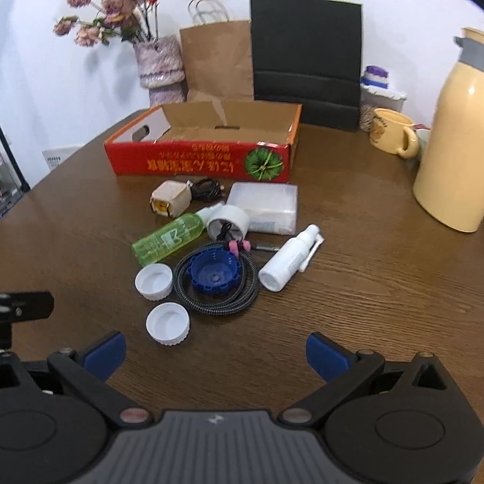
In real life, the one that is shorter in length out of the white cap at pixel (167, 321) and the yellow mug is the white cap.
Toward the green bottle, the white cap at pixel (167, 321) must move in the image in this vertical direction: up.
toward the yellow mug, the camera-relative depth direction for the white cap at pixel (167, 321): farther
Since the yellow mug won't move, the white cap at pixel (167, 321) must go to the right in the image to meet it.
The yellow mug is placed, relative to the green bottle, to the right in this shot.
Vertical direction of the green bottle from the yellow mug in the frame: down
